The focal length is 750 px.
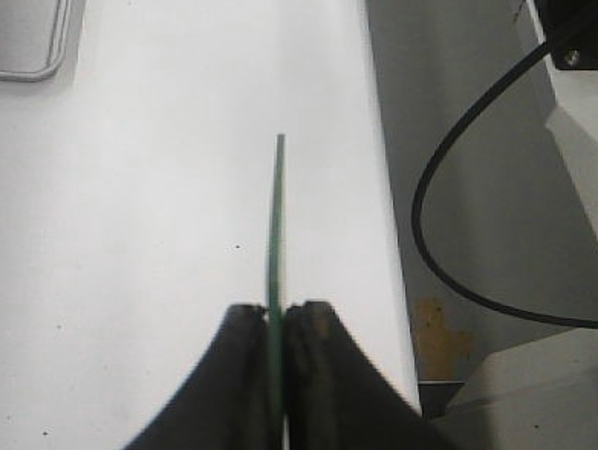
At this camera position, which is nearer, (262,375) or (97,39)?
(262,375)

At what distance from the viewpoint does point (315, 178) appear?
40.9cm

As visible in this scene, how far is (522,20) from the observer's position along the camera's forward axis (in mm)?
516

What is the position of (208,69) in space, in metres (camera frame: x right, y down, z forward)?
(-0.053, -0.092, 0.437)

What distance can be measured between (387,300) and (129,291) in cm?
12.7

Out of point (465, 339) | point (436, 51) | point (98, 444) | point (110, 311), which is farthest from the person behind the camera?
point (436, 51)

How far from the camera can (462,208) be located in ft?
4.494

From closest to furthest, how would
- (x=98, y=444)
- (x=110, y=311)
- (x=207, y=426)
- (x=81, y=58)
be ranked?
(x=207, y=426) → (x=98, y=444) → (x=110, y=311) → (x=81, y=58)

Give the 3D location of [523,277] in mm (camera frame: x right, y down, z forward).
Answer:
(384, 89, 1309)

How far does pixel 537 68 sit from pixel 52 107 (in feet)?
0.977

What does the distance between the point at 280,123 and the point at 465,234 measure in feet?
3.186

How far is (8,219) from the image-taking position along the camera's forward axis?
373 millimetres

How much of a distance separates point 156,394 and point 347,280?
0.108 m

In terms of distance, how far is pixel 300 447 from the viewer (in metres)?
0.094

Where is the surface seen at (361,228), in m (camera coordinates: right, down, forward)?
(0.033, 0.002, 0.397)

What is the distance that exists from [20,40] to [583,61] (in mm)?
340

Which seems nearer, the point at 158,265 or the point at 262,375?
the point at 262,375

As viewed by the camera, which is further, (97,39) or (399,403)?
(97,39)

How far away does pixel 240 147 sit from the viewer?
16.25 inches

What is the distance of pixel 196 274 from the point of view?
0.372 meters

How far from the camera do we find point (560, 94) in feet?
1.509

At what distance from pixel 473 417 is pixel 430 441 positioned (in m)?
0.778

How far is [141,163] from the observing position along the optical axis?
40.0 centimetres
